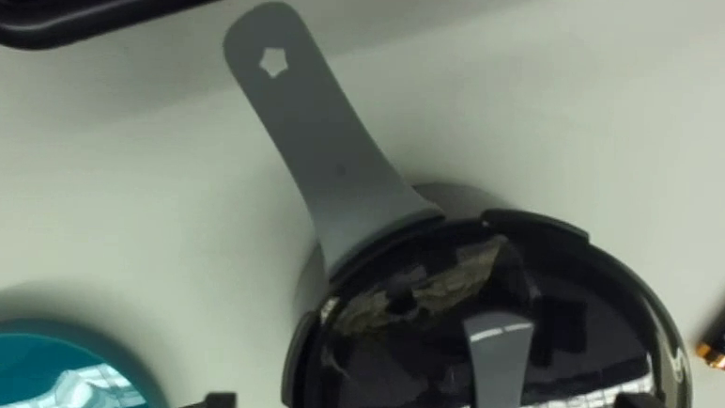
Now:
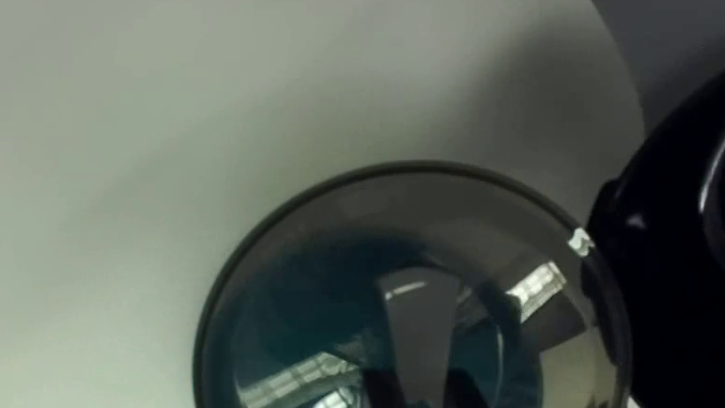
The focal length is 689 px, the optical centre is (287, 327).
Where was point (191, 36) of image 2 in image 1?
out of view
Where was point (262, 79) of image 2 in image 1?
out of view
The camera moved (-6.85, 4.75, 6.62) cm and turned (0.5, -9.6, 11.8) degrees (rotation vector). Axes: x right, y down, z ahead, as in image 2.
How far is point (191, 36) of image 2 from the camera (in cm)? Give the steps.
Match in image 1: out of view, so can't triangulate
Depth by eye ~ 21.7 cm
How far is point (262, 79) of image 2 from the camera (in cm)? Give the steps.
Match in image 1: out of view, so can't triangulate
Depth by eye ~ 22.0 cm
